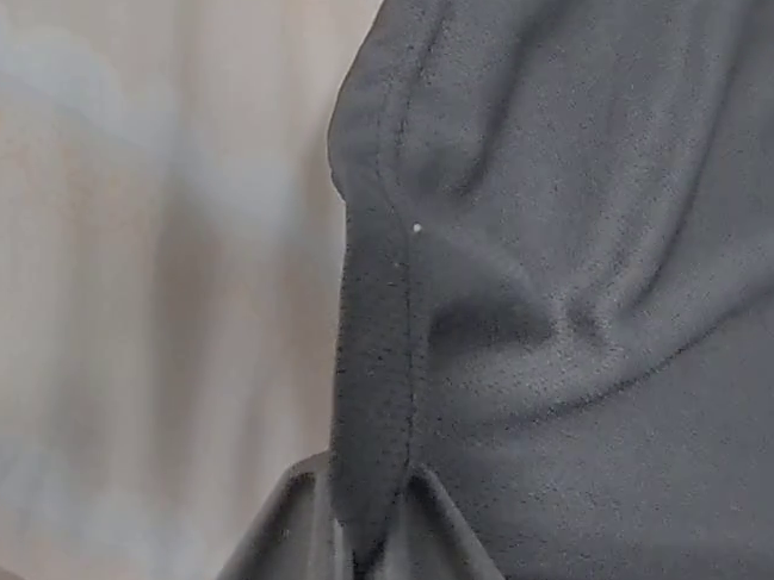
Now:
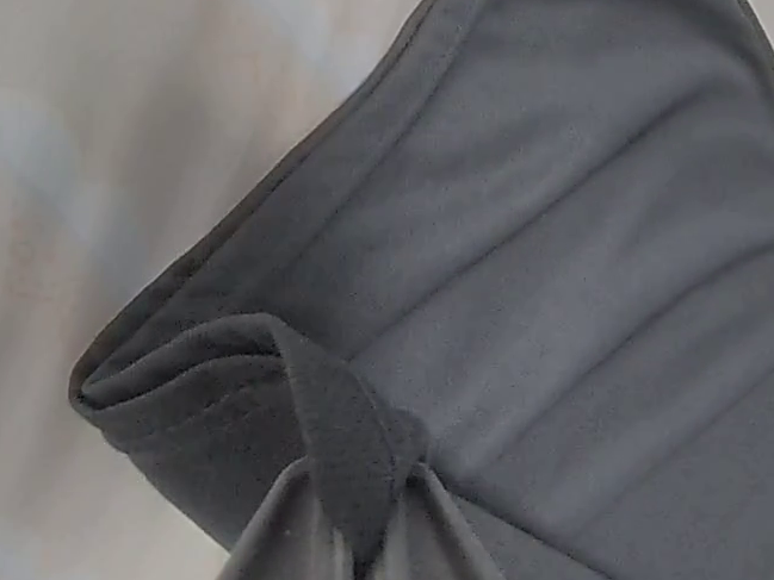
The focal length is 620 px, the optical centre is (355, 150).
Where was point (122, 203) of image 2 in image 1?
[173, 104]
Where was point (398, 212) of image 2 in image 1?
[458, 45]
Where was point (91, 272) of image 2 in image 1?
[162, 182]
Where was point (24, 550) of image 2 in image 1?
[181, 536]
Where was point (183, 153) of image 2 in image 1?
[219, 42]
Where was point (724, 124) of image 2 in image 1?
out of view
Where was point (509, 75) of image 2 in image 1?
out of view
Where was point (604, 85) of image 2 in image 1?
out of view
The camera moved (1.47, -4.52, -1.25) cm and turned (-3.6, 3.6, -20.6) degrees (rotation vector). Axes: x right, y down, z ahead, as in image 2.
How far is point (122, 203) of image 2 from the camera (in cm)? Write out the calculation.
Same point in image 1: (173, 104)
Lens distortion: too large to triangulate
Depth by eye ≈ 14.1 cm
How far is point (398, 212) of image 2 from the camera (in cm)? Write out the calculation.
Same point in image 1: (458, 45)
Lens distortion: small
With the camera's turn undone = (458, 45) rotated by (3.6, -3.6, 20.6) degrees = (457, 43)
Parallax in y = 43 − 212 = -169 px
Pixels from centre = 43 − 150 = -107 px
Depth = (focal length × move down − pixels from centre × move ahead) / parallax = (620 × (-4.52) − (-107) × (-1.25)) / (-169) = (-2802.4 − 133.75) / (-169) = -2936.15 / (-169) = 17.4 cm
